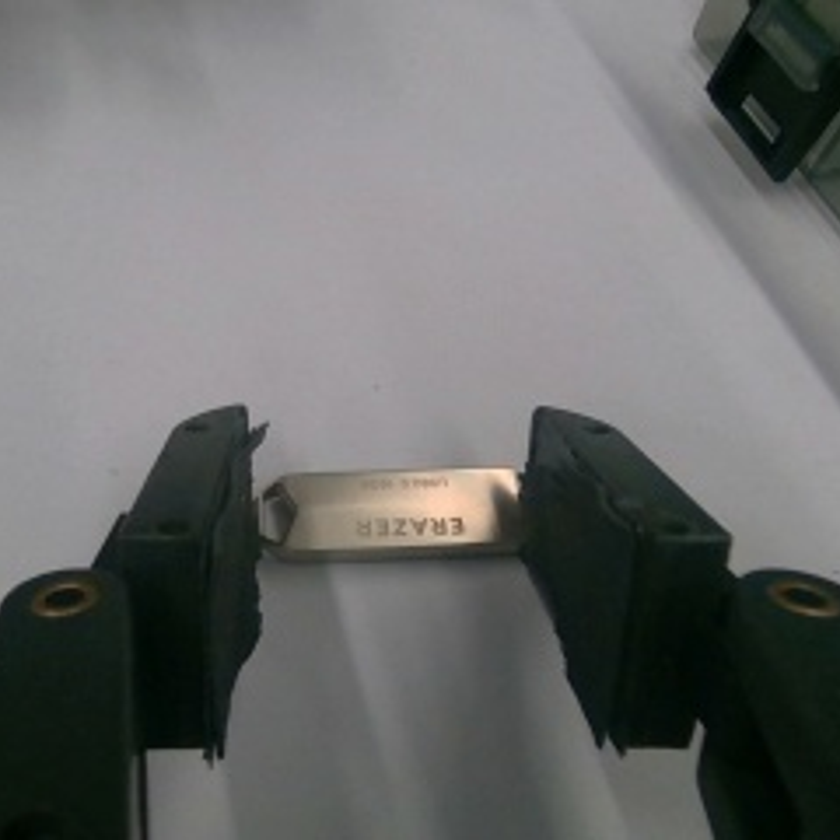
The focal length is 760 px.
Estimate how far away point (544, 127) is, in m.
0.159
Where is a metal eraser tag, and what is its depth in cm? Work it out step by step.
Position in the image: (393, 509)
Edge pixels: (388, 469), (391, 557)
Size in pixels = sqrt((391 - 388)^2 + (557 - 469)^2) = 88 px
True size: about 1.2 cm
Distance from the camera = focal length * true size / size in pixels = 760 * 1.2 / 88 = 10.4 cm
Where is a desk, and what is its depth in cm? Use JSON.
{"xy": [117, 211], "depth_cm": 14.5}
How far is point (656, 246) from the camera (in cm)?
14.1
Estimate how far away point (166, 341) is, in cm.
12.9
